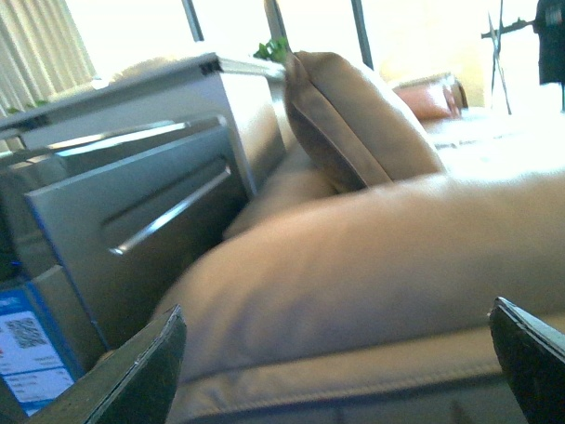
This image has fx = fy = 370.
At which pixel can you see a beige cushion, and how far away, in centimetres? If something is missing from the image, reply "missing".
(x=372, y=251), 27.3 cm

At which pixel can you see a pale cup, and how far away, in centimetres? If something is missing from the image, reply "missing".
missing

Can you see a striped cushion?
nope

